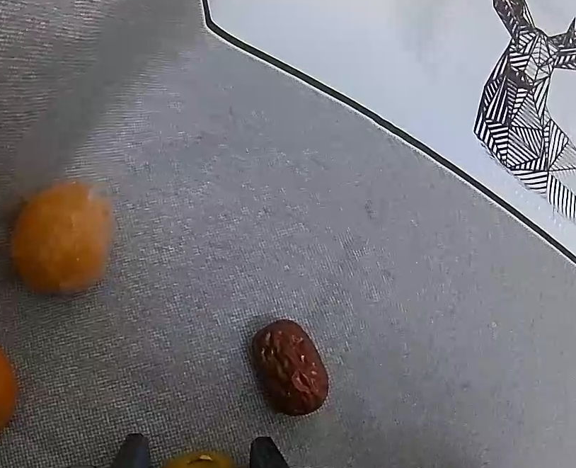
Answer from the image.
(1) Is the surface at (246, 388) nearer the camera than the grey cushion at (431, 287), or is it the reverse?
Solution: The surface at (246, 388)
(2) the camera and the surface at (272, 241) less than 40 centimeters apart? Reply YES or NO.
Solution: YES
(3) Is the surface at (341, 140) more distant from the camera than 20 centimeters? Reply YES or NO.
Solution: YES
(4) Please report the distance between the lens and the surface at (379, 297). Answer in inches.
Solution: 8 inches
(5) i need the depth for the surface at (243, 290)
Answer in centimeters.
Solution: 20 centimeters
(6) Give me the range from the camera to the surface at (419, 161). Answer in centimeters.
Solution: 26 centimeters
